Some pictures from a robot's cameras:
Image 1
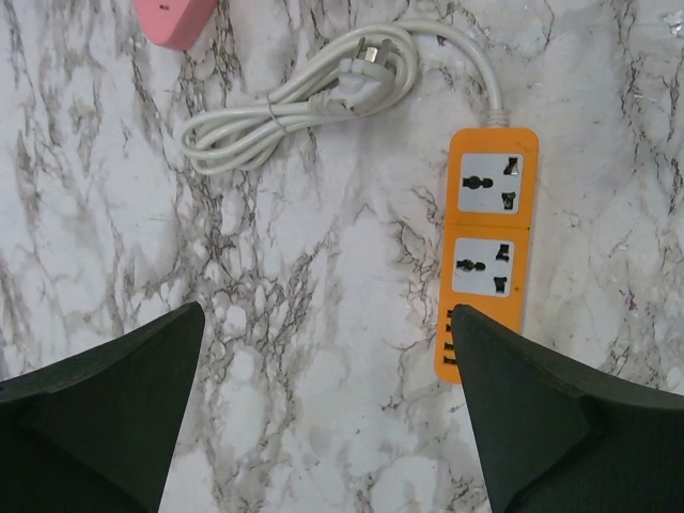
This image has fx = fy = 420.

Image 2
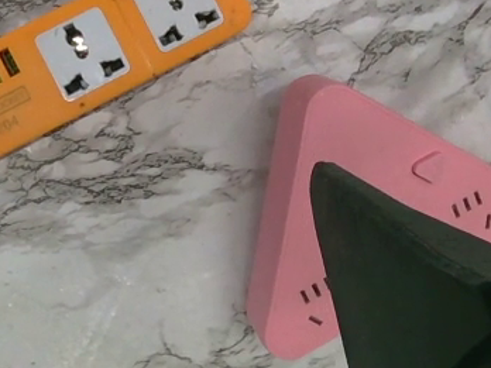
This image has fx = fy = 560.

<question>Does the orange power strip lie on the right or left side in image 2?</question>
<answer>Left</answer>
